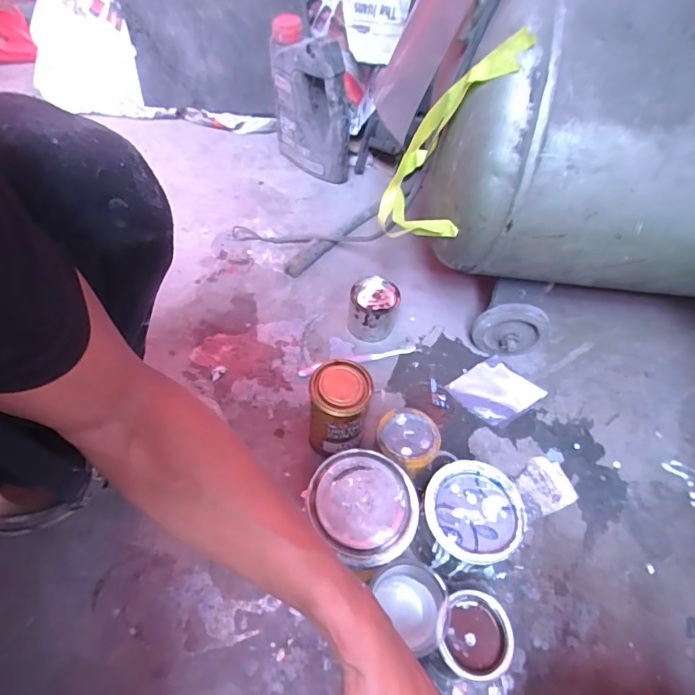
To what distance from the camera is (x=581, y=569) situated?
533 mm

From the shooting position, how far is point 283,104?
903 mm

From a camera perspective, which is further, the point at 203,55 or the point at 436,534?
the point at 203,55

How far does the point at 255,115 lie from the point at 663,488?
1.077 m

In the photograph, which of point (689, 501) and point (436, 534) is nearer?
point (436, 534)

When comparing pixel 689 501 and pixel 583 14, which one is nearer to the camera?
pixel 583 14

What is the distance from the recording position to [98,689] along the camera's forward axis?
0.441m

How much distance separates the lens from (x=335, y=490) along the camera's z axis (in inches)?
16.78

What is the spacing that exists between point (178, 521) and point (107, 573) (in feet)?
0.981

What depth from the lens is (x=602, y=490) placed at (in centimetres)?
59.3

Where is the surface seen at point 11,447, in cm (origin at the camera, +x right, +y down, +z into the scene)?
(-23.3, 6.9, 31.0)

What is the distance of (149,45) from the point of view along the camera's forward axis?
1030 mm

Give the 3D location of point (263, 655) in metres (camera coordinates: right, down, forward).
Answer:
(-0.087, 0.321, 0.465)

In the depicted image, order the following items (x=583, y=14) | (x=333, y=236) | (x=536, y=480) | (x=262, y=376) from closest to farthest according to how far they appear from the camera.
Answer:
1. (x=583, y=14)
2. (x=536, y=480)
3. (x=262, y=376)
4. (x=333, y=236)

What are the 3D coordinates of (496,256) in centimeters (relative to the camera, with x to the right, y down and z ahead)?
(16.6, -10.1, 49.5)

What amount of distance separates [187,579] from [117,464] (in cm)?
29.0

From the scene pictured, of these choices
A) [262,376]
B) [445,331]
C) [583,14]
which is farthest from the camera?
[445,331]

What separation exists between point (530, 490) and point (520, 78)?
1.524 feet

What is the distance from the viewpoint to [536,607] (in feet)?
1.661

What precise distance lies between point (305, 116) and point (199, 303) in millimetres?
444

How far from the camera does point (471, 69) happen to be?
0.399m

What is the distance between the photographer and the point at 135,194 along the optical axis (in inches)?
10.55

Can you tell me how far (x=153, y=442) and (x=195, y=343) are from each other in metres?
0.432
